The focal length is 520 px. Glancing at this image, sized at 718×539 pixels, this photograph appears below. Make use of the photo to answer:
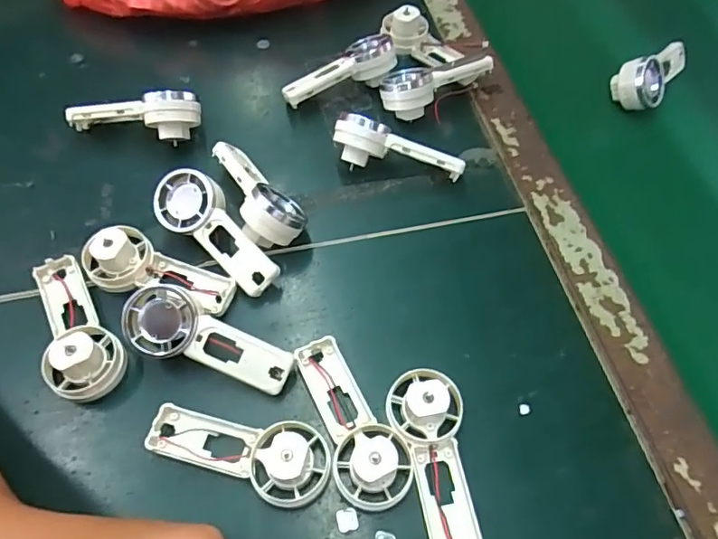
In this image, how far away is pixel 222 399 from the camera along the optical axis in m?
0.295

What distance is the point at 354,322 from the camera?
316 millimetres

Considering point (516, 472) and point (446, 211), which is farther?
point (446, 211)

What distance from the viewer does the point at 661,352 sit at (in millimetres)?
306

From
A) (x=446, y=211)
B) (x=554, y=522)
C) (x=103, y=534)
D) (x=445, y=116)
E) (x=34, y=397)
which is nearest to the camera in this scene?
(x=103, y=534)

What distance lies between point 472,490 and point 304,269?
16.3cm

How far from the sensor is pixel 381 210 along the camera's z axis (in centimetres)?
35.5

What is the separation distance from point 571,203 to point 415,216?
111 mm

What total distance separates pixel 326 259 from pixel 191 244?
0.089 metres

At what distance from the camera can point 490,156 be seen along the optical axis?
383 millimetres

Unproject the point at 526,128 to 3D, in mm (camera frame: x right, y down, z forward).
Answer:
(129, -108, 400)

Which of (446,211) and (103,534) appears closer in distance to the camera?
(103,534)

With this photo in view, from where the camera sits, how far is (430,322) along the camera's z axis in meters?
0.316

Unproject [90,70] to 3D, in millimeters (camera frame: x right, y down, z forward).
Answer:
(-218, -161, 422)

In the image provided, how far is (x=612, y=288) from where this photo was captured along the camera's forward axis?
328 millimetres

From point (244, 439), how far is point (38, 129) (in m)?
0.288

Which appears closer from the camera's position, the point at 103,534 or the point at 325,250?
the point at 103,534

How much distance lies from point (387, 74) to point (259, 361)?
244 mm

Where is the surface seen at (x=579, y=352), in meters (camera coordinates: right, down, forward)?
(0.130, 0.049, 0.306)

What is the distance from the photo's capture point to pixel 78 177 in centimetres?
36.6

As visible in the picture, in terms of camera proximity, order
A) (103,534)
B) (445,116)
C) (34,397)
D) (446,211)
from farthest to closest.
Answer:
1. (445,116)
2. (446,211)
3. (34,397)
4. (103,534)

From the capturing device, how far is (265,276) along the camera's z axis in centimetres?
31.0

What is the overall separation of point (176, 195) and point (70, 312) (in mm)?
94
